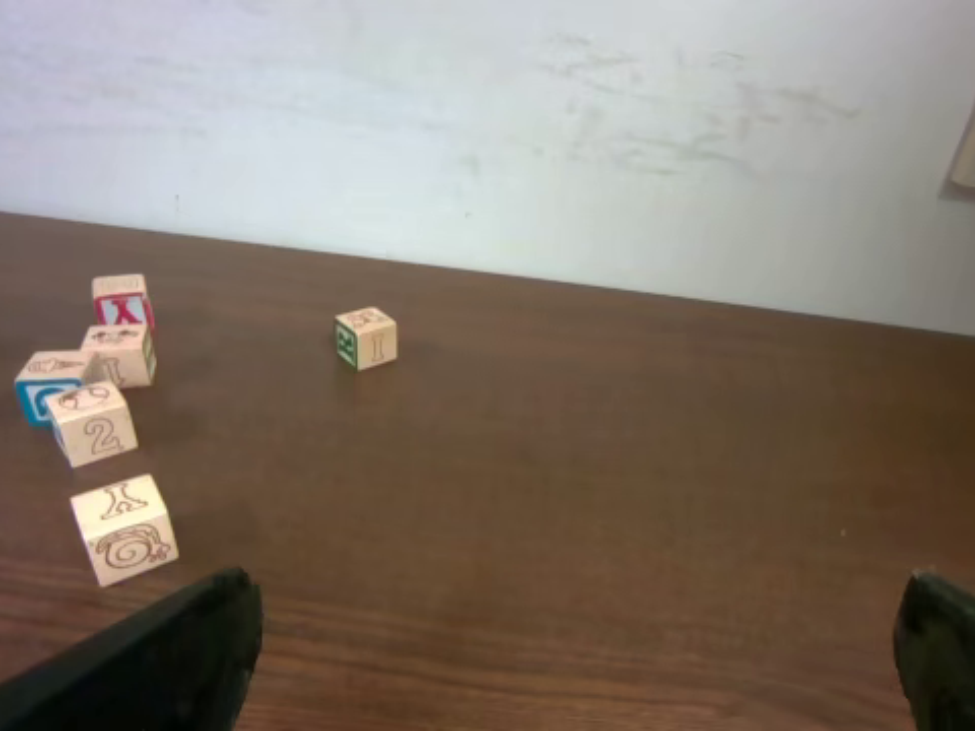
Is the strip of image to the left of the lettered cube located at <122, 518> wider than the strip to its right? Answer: no
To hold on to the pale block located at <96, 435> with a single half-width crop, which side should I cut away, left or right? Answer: right
